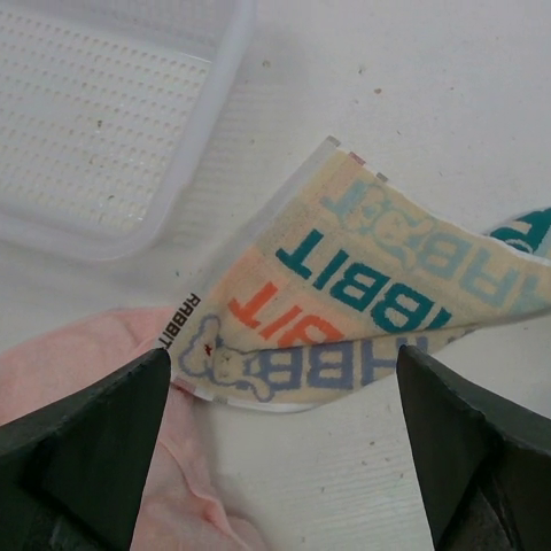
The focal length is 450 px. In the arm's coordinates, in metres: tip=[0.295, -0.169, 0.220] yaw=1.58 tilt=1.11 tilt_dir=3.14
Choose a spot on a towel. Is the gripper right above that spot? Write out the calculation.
Towel: pixel (183, 515)
Going straight down, the gripper lands at: (289, 380)
Gap right in the image ≈ -0.069 m
Gap up in the image ≈ -0.089 m
Image right, in the arm's axes = (cos(yaw), sin(yaw)) = (cos(1.58), sin(1.58)) = (-0.009, 1.000)
Image up, in the arm's axes = (-sin(yaw), cos(yaw)) = (-1.000, -0.009)
Move = gap right × image right + gap up × image up = -0.069 × (-0.009, 1.000) + (-0.089) × (-1.000, -0.009) = (0.090, -0.068) m
New position = tip + move = (0.295, -0.169) + (0.090, -0.068) = (0.385, -0.237) m
Length of the move = √(0.090² + (-0.068)²) = 0.113 m
Lined up (within 0.02 m)? 0.113 ≥ 0.02, so no
